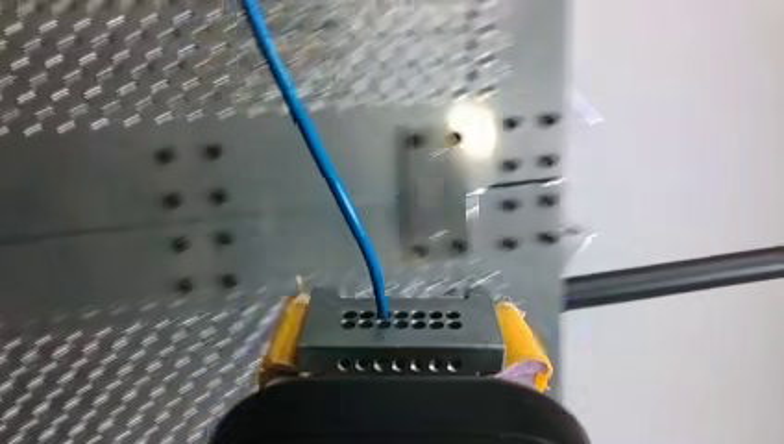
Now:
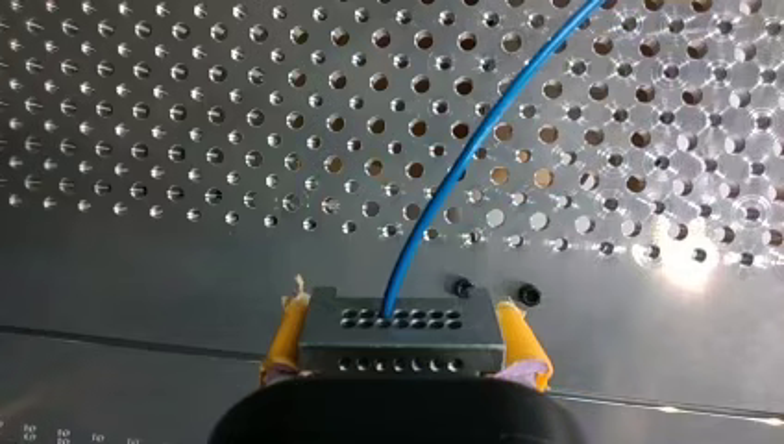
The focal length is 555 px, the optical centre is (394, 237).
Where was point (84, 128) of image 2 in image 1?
out of view
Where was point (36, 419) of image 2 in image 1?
out of view
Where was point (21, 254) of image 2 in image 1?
out of view
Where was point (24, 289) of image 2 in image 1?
out of view
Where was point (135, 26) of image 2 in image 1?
out of view
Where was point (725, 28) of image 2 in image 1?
out of view
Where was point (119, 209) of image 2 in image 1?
out of view
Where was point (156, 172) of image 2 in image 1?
out of view
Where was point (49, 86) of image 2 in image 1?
out of view
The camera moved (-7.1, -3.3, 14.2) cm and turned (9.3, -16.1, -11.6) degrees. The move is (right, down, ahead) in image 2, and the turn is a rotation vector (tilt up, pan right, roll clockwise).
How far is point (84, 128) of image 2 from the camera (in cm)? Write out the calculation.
Match in image 1: out of view, so can't triangulate
Depth by eye ≈ 28.7 cm
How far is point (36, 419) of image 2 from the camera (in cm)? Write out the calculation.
Match in image 1: out of view, so can't triangulate
Depth by eye ≈ 30.2 cm
